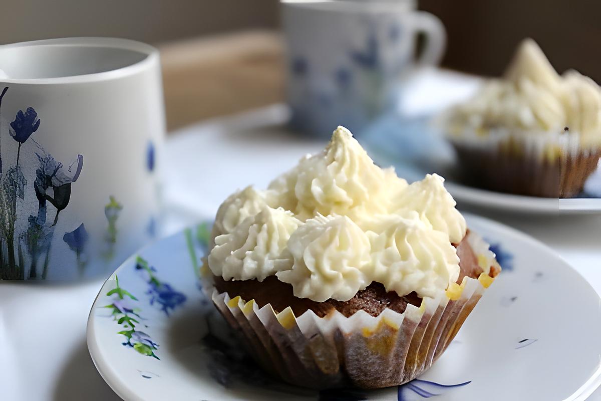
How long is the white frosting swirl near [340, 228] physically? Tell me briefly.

Roughly 6.2 centimeters.

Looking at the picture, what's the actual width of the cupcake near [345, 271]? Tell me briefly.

It's about 7.0 centimeters across.

